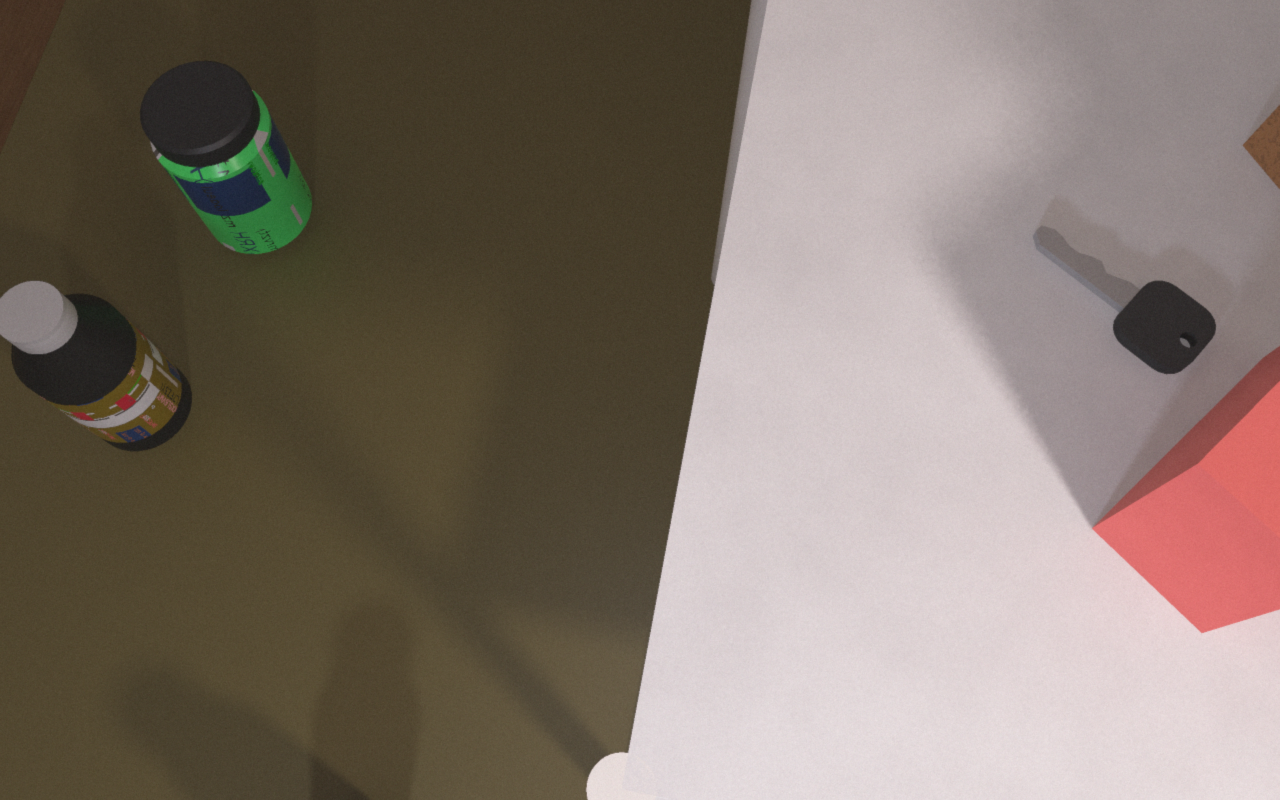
What's the distance from my viewpoint to the key near column 1139, row 310? No need to be exact.

0.26 metres

how far is it the key near column 1139, row 310 to the bottle near column 94, row 366
No need to be exact.

0.44 metres

How much distance separates the camera from the bottle near column 94, row 366? No need to be exact.

0.50 metres

